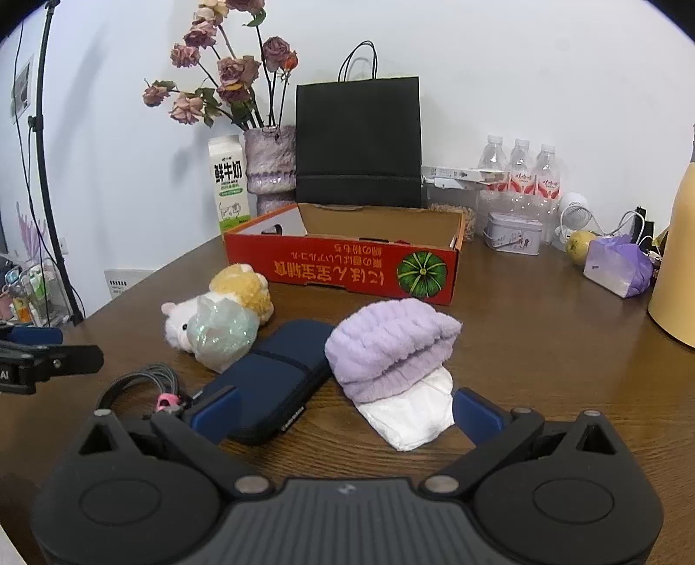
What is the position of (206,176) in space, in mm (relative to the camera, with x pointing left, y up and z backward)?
(395, 379, -780)

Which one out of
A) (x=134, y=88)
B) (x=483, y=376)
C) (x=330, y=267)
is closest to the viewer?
(x=483, y=376)

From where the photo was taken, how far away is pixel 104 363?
28.4cm

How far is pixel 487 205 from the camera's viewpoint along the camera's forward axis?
598 mm

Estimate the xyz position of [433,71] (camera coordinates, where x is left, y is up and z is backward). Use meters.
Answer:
(-0.183, 0.520, -0.532)

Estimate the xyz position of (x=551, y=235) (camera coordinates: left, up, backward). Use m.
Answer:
(-0.450, 0.173, -0.600)

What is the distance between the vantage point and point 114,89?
0.68 meters

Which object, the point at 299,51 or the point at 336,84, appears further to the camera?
the point at 299,51

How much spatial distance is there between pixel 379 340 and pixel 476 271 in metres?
0.32

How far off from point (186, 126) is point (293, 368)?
854 millimetres

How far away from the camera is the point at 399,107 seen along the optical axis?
1.632 feet

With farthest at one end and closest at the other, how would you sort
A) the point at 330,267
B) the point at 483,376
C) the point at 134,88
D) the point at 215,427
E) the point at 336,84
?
the point at 134,88
the point at 336,84
the point at 330,267
the point at 483,376
the point at 215,427

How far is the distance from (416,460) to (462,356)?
0.414 ft

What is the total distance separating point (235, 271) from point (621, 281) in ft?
1.85

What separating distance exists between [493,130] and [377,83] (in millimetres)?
272

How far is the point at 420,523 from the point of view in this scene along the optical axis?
4.5 centimetres

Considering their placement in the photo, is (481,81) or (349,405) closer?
(349,405)

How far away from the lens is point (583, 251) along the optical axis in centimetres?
46.3

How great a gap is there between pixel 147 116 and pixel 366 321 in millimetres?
1009

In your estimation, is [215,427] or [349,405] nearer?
[215,427]

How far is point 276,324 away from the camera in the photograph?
0.35 m

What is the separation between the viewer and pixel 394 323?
0.23 meters

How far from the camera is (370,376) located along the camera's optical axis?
212 millimetres
